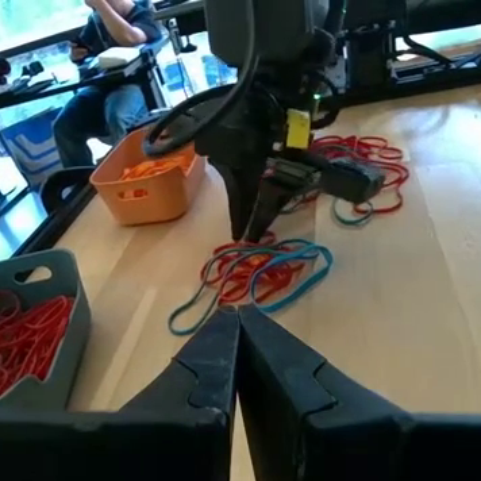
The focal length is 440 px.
[request] You're looking through the wrist camera. How would you move to aim straight at the yellow tag at (297, 116)?
[reply] 59 millimeters to the right / 37 millimeters up
[request] how much distance between gripper fingers and the orange basket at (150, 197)
[reply] 353 millimeters
[request] Along the approach direction, how far must the gripper still advance to reach the yellow tag at (297, 116)?
[reply] 224 millimeters
